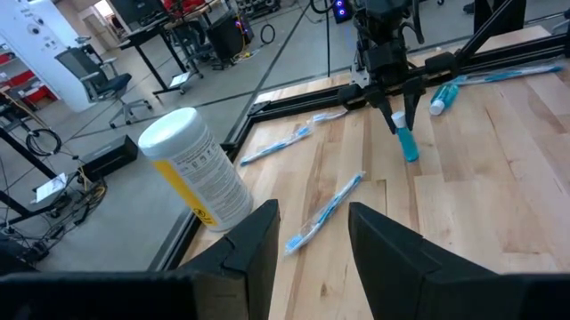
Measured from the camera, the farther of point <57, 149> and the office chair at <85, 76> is the office chair at <85, 76>.
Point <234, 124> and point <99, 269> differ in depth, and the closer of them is point <99, 269>.
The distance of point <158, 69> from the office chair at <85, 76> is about 1.44 metres.
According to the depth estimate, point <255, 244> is 0.07 metres from the camera.
